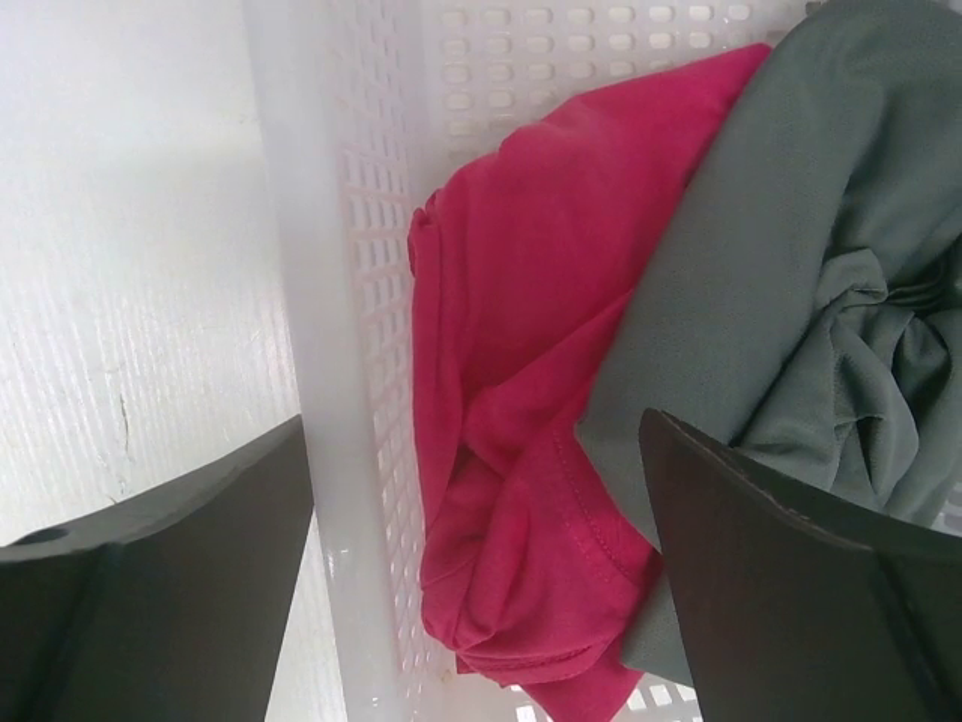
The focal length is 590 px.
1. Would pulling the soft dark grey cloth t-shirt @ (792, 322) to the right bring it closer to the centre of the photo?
no
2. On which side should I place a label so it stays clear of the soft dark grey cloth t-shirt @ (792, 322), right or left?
left
